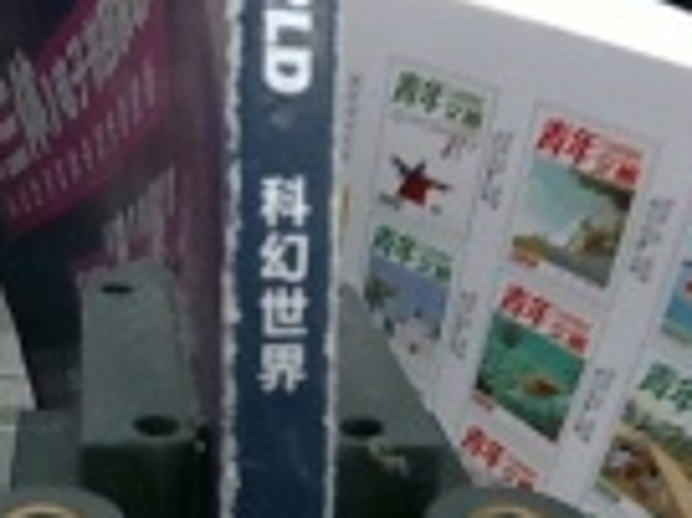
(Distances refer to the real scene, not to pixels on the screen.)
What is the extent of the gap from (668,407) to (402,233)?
0.066m

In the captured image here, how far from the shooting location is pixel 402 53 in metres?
0.235

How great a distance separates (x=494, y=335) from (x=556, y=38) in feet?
0.210

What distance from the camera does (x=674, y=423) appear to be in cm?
21.8

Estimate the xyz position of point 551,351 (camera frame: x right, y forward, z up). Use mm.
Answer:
(39, 235, -19)

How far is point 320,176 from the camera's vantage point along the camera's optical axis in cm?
7.0

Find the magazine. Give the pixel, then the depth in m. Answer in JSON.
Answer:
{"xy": [284, 171], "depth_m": 0.069}

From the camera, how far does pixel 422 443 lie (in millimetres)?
85

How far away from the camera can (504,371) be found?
244mm

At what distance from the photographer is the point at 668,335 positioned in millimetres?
216

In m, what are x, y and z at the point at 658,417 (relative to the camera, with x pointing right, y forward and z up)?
(0.056, 0.221, -0.030)

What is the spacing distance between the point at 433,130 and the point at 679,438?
0.247ft

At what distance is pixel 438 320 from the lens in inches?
9.94

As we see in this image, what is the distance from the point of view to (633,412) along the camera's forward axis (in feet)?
0.735
